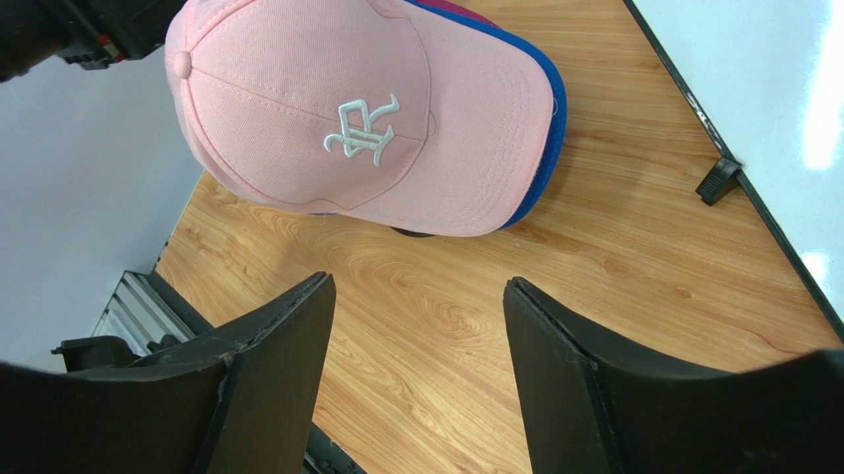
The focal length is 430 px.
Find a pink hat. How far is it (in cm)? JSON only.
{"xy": [364, 112], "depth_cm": 25.0}
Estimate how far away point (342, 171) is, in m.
0.27
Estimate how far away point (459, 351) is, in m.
0.38
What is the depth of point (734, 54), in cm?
28.0
